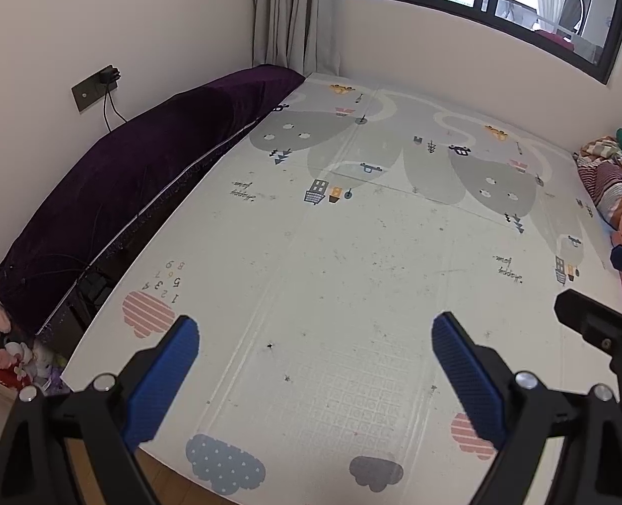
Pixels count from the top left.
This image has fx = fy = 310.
Operator: How far is the play mat at [363, 259] from where the picture was taken? (Unit: inches)
Robot: 30.0in.
Operator: Say the depth of pixel [518, 55]. (Unit: inches)
Robot: 40.8in.
Operator: Please tell me the depth of pixel [391, 137] as seen from the camera. (Unit: inches)
Robot: 43.5in.
Operator: Which of pixel [391, 153] and pixel [252, 19] is at the greater distance from the camera?
Robot: Pixel [252, 19].
Operator: Depth-wise, pixel [294, 185] or pixel [368, 33]: which comes first?
Robot: Pixel [294, 185].
Operator: How far away does pixel [335, 4] sit from the point where this was shot? (Unit: inches)
Robot: 45.5in.
Operator: Pixel [368, 33] from the play mat at [363, 259], distance? (Unit: inches)
Robot: 49.6in.
